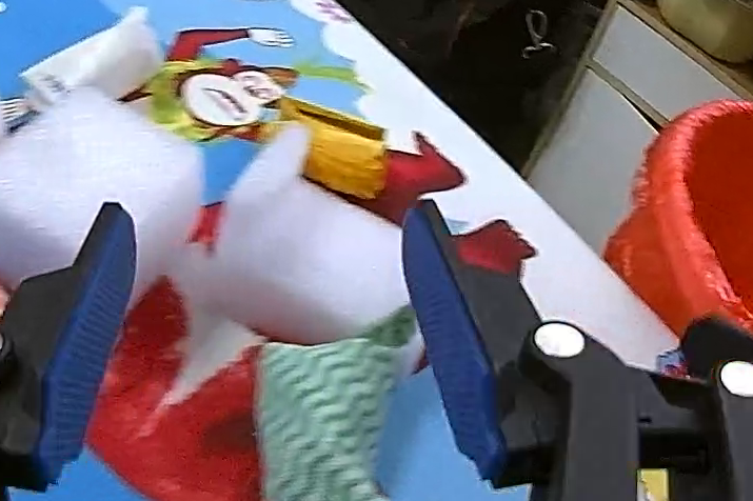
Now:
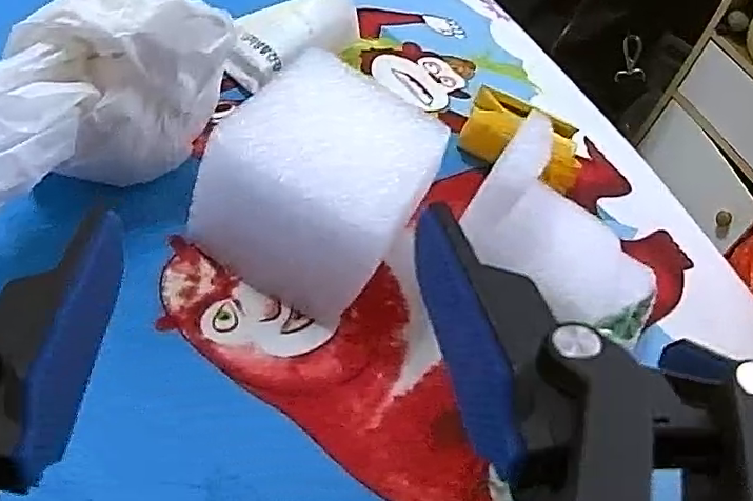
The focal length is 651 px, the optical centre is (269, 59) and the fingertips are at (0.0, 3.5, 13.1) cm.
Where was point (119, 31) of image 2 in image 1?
out of view
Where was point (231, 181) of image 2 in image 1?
out of view
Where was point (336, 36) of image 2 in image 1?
[132, 67]
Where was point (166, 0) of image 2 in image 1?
out of view
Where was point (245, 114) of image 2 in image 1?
[2, 155]
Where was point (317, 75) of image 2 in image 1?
[74, 111]
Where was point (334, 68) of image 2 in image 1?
[91, 104]
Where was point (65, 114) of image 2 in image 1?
out of view
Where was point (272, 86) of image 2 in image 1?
[34, 126]
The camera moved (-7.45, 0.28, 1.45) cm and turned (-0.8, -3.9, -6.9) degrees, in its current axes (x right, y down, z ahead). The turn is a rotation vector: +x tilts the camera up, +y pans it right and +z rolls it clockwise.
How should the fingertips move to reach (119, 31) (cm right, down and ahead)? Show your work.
Match in image 1: out of view, so can't triangulate
Depth ≈ 20.0 cm
Right of the camera = (x − centre x) × depth ÷ focal length = (119 − 269) × 20.0 ÷ 651 = -4.6 cm
Down from the camera = (y − centre y) × depth ÷ focal length = (31 − 59) × 20.0 ÷ 651 = -0.9 cm
From the fingertips = (right, down, depth) − fingertips = (-4.6, -0.9, 20.0) − (0.0, 3.5, 13.1) = (-4.6, -4.4, 6.9) cm
Between the fingers? no
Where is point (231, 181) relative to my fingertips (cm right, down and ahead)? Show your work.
Match in image 1: out of view, so can't triangulate
Depth ≈ 19.0 cm
Right of the camera = (x − centre x) × depth ÷ focal length = (231 − 269) × 19.0 ÷ 651 = -1.1 cm
Down from the camera = (y − centre y) × depth ÷ focal length = (181 − 59) × 19.0 ÷ 651 = 3.6 cm
From the fingertips = (right, down, depth) − fingertips = (-1.1, 3.6, 19.0) − (0.0, 3.5, 13.1) = (-1.1, 0.1, 5.9) cm
Between the fingers? no
